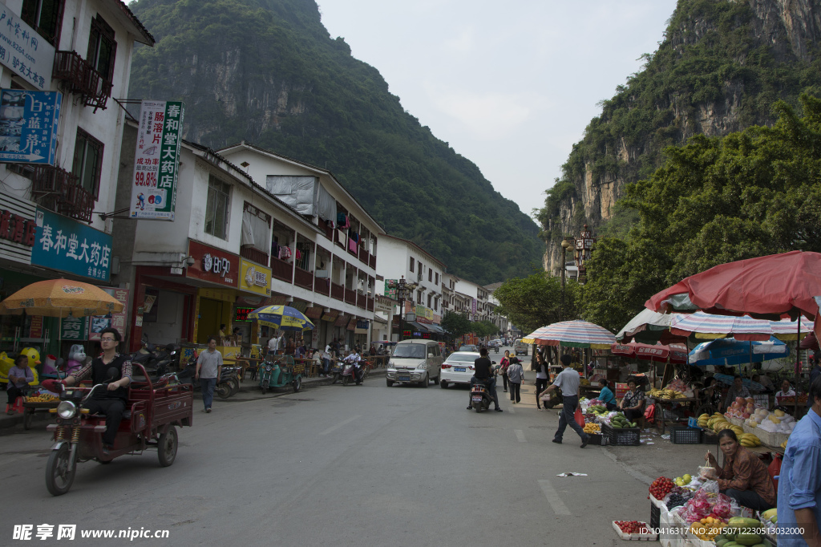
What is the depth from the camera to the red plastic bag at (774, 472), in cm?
482.0
